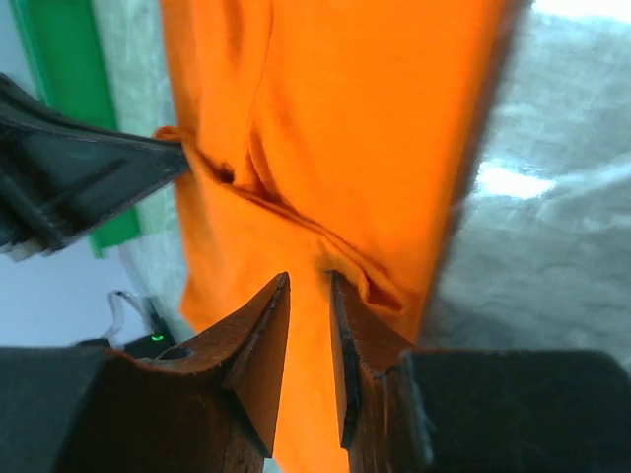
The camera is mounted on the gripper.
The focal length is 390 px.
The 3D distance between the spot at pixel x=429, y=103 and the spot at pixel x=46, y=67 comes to 46.3cm.
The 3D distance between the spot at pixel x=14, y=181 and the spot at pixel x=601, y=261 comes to 25.5cm.
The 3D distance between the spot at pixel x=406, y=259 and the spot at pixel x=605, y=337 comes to 5.1cm.
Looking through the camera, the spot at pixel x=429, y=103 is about 9.5cm away.
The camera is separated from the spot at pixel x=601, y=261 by 7.7cm.
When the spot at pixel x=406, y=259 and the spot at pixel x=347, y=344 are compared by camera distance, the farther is the spot at pixel x=406, y=259.
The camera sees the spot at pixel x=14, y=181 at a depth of 20.2cm.
